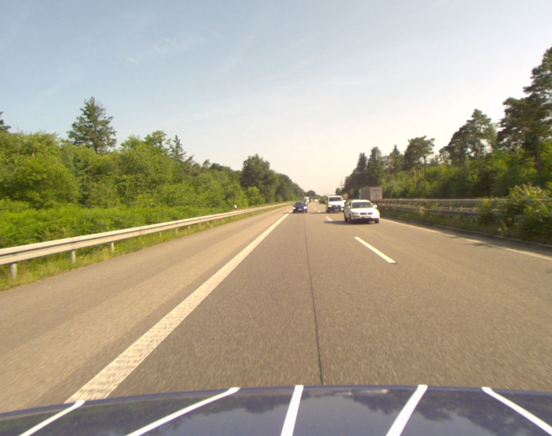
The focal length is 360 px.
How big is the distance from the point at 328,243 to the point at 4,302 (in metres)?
9.60

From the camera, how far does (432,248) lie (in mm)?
11372

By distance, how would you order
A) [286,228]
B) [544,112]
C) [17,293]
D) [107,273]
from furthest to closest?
1. [544,112]
2. [286,228]
3. [107,273]
4. [17,293]

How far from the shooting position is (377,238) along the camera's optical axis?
14.5 m

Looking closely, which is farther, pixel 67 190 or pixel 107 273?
pixel 67 190

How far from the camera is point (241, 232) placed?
1979 centimetres

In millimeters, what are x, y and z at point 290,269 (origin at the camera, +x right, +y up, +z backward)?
(389, -1241, -8865)

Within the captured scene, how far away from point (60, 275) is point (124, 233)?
5.43m

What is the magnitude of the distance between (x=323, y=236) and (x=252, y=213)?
2576cm

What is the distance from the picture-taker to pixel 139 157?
44361 mm

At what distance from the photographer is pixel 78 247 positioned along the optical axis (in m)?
10.3

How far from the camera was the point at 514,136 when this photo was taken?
190 feet

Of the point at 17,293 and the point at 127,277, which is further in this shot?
the point at 127,277

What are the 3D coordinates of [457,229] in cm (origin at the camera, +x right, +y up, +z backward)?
(796, -48, -1539)

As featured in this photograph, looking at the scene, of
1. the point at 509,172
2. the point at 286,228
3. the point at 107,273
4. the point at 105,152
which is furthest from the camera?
the point at 105,152

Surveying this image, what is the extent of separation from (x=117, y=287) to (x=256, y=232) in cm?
1187

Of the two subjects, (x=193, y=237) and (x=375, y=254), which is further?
(x=193, y=237)

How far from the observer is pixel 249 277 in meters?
8.20

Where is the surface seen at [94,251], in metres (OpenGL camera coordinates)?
(-5.59, -1.02, -11.84)

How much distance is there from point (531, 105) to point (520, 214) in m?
46.6

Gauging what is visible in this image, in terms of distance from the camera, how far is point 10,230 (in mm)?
9419

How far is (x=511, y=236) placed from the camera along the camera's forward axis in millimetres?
11210

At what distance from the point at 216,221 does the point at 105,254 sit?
1460cm
